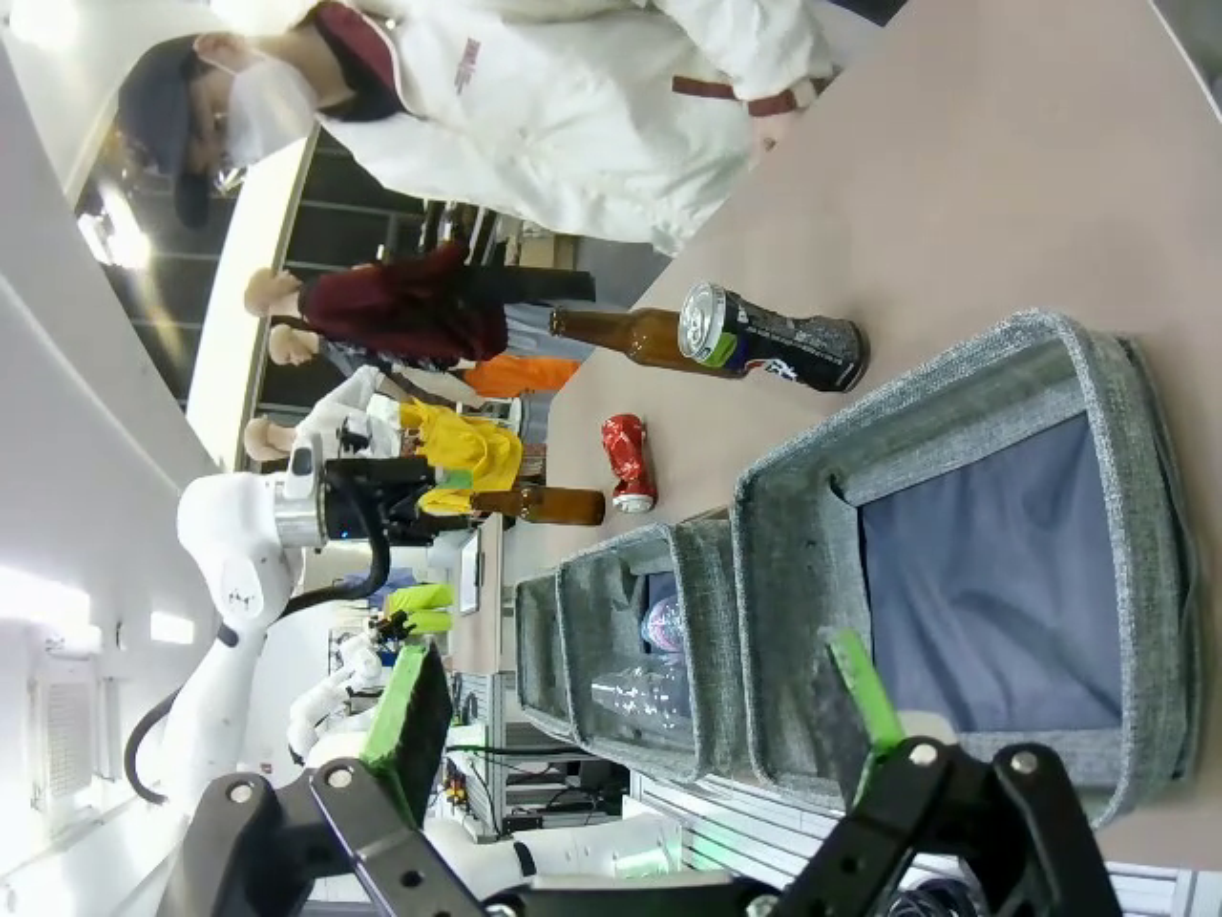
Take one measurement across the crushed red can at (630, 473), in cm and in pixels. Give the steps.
Real size ≈ 12.4 cm
Endpoints: (620, 414), (637, 510)
Apparent size = sqrt((637 - 620)^2 + (510 - 414)^2) = 97 px
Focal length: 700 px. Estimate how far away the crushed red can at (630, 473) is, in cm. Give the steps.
Depth = focal length * real size / apparent size = 700 * 12.4 / 97 = 89.5 cm
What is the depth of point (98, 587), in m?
2.65
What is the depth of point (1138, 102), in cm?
25.3
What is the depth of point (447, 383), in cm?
309.7
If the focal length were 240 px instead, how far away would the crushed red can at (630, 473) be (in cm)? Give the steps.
Depth = focal length * real size / apparent size = 240 * 12.4 / 97 = 30.7 cm
